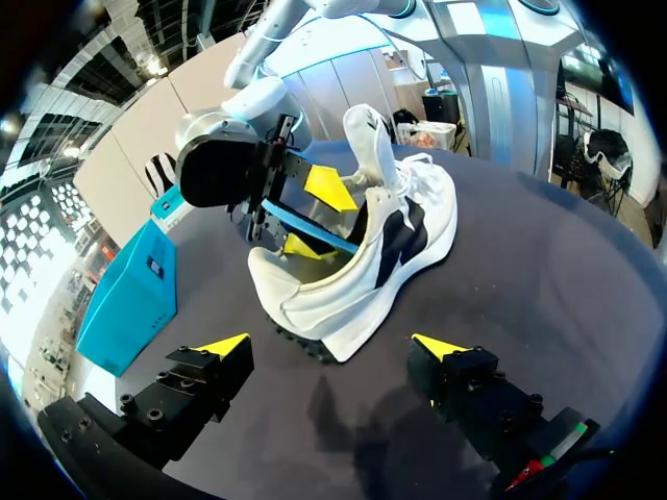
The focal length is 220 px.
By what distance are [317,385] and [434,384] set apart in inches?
5.82

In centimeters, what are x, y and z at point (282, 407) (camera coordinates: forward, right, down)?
(17.9, -4.9, 15.3)

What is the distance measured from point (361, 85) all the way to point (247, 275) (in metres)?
2.711

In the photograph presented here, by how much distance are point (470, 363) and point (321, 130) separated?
7.930 ft

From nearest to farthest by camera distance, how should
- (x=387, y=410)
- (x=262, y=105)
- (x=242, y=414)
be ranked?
(x=387, y=410) → (x=242, y=414) → (x=262, y=105)

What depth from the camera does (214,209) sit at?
26.48 inches

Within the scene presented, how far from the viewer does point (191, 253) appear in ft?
1.669

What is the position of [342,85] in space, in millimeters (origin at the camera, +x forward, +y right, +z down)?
(1965, 123, -1932)

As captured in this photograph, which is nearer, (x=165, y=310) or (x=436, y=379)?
(x=436, y=379)

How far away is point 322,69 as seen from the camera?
1.748m

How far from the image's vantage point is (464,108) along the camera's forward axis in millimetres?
538

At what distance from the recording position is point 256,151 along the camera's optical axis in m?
0.181

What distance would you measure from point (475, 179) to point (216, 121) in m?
0.409

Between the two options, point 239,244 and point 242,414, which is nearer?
point 242,414

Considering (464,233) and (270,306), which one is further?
(464,233)

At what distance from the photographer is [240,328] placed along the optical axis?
272 mm

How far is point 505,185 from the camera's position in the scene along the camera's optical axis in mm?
269

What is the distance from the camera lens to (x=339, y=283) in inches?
6.35

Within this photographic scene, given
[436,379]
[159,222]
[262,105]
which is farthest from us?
[159,222]

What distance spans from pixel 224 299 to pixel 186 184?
8.89 inches

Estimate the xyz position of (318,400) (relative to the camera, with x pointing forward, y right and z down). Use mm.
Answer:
(176, -12, 137)

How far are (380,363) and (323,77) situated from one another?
2612 mm

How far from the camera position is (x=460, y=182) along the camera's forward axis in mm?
315
